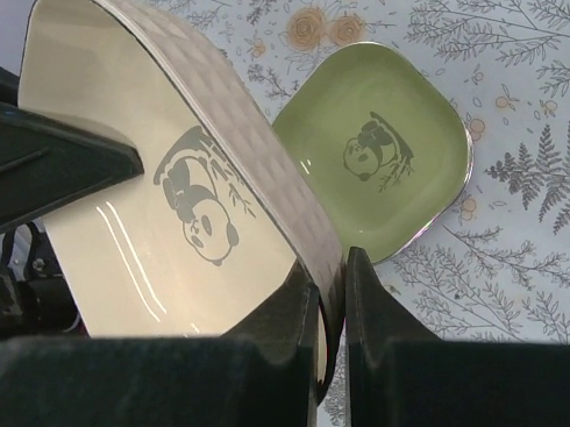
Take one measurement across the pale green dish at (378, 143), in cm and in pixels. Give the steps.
True size ≈ 14.7 cm
Edges: (328, 57), (427, 227)
Apparent size = √((427 − 328)² + (227 − 57)²) = 197 px
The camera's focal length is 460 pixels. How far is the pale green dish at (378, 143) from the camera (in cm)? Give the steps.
Distance from the camera = focal length × true size / apparent size = 460 × 14.7 / 197 = 34.3 cm
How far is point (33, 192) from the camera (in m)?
0.19
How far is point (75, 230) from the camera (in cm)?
20.5
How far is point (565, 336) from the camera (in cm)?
31.4
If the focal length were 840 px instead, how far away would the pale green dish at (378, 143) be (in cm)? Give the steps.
Distance from the camera = focal length × true size / apparent size = 840 × 14.7 / 197 = 62.7 cm
